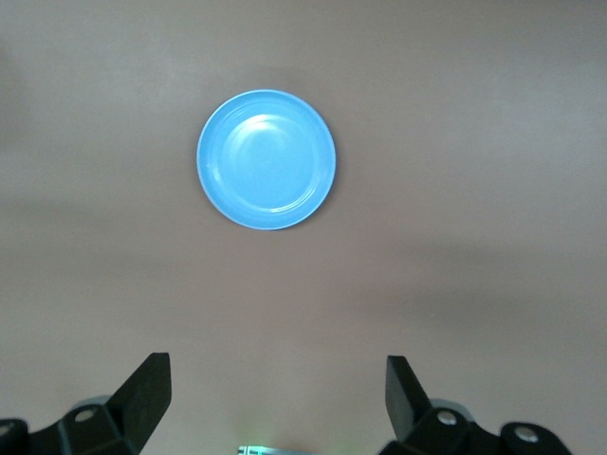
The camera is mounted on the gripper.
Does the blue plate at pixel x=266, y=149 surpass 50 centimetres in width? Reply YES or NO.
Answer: NO.
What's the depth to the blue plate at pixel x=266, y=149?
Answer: 21.4 inches.
